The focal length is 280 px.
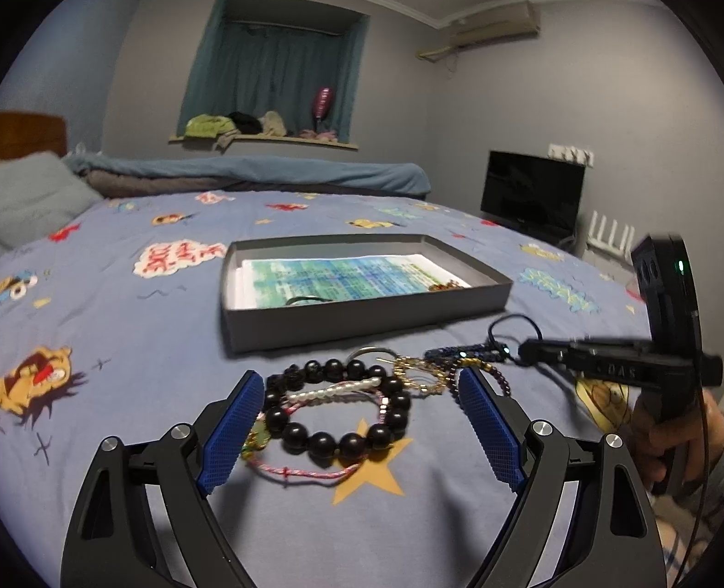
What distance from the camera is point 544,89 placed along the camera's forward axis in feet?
4.048

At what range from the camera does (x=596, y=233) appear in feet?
3.610

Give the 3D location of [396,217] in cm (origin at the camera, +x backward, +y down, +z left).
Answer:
(-77.6, -21.6, -9.8)

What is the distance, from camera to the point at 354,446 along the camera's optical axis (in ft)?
0.404

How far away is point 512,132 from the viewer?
1577 millimetres

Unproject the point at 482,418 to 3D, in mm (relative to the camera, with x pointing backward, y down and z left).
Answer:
(-88, 44, -43)

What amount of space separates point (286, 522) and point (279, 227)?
53.5cm

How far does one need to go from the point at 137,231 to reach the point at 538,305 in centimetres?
72.3

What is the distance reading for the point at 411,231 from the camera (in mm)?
637

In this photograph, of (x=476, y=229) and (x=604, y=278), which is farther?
(x=476, y=229)

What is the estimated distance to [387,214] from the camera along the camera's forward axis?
81.0 cm

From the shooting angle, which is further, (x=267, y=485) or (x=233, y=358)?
(x=233, y=358)

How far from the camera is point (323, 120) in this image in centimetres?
250.7

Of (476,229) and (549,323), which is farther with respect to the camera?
(476,229)

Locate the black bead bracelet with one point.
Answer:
[344, 407]

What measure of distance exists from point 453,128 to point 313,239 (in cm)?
235.7

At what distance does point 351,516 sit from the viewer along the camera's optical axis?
0.097m

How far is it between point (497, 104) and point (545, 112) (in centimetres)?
44.3
